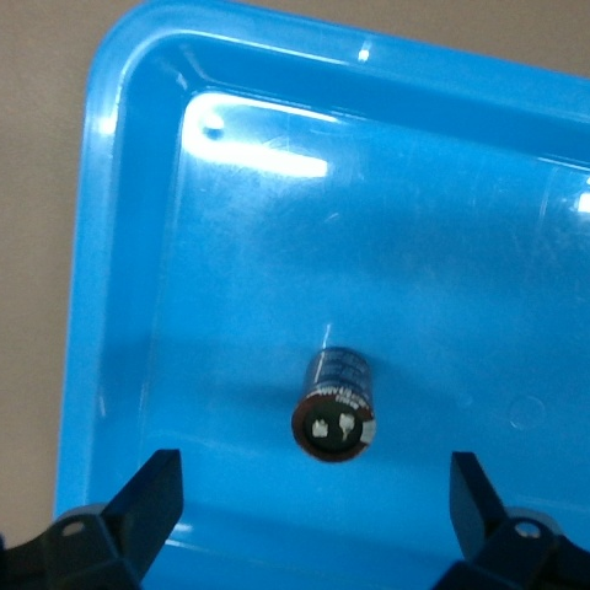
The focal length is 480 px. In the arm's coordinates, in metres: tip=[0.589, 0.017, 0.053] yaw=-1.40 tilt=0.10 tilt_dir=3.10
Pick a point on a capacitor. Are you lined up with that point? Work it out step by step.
Capacitor: pixel (334, 411)
Going straight down, the gripper lands at: (317, 466)
Error right in the picture ≈ 0.007 m
Error up in the picture ≈ 0.022 m
Picture right, in the arm's axes = (cos(yaw), sin(yaw)) = (cos(-1.40), sin(-1.40)) = (0.170, -0.985)
Picture up, in the arm's axes = (-sin(yaw), cos(yaw)) = (0.985, 0.170)
Move = error right · picture right + error up · picture up = 0.007 · (0.170, -0.985) + 0.022 · (0.985, 0.170) = (0.023, -0.003) m
New position = tip + move = (0.589, 0.017) + (0.023, -0.003) = (0.612, 0.014) m
Length of the move = √(0.023² + (-0.003)²) = 0.023 m
Lined up (within 0.02 m)? 0.023 ≥ 0.02, so no
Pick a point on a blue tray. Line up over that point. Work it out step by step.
Blue tray: pixel (511, 232)
Going straight down, the gripper lands at: (317, 466)
Error right in the picture ≈ 0.081 m
Error up in the picture ≈ 0.080 m
Picture right, in the arm's axes = (cos(yaw), sin(yaw)) = (cos(-1.40), sin(-1.40)) = (0.170, -0.985)
Picture up, in the arm's axes = (-sin(yaw), cos(yaw)) = (0.985, 0.170)
Move = error right · picture right + error up · picture up = 0.081 · (0.170, -0.985) + 0.080 · (0.985, 0.170) = (0.093, -0.066) m
New position = tip + move = (0.589, 0.017) + (0.093, -0.066) = (0.682, -0.049) m
Length of the move = √(0.093² + (-0.066)²) = 0.114 m
Lined up before moving (within 0.02 m)? 0.114 ≥ 0.02, so no
